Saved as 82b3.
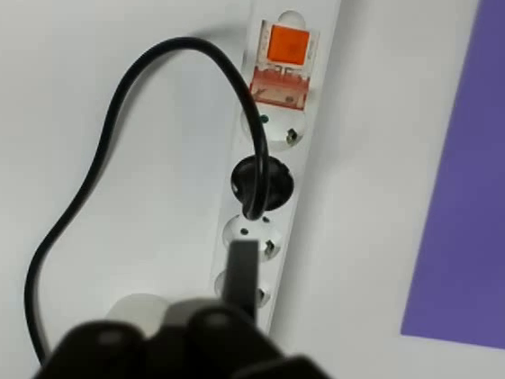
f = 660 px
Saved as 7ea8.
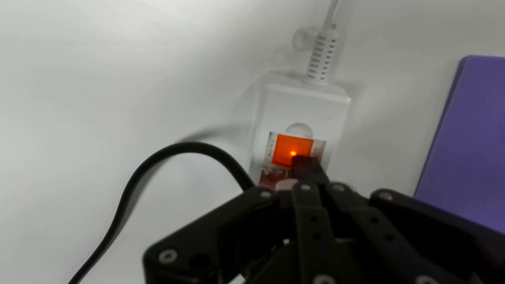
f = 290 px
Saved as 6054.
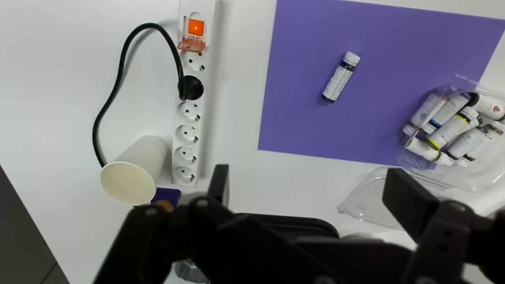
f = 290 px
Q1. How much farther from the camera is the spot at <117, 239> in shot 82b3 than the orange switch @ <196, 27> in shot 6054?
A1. 9.8 centimetres

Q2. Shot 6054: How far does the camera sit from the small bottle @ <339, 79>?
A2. 43.7 centimetres

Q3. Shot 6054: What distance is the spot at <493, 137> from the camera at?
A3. 45.6 centimetres

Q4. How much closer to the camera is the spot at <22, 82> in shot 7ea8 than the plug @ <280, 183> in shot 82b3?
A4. 22.8 centimetres

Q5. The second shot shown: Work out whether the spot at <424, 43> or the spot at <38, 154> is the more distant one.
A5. The spot at <38, 154>

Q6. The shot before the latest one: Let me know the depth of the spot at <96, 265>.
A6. 26.3 centimetres

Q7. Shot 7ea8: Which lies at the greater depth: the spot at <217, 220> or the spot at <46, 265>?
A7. The spot at <46, 265>

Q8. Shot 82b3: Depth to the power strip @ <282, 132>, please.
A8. 41.0 centimetres

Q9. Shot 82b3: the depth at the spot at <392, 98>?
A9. 42.5 centimetres

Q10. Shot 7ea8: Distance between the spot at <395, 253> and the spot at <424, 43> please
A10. 15.0 centimetres

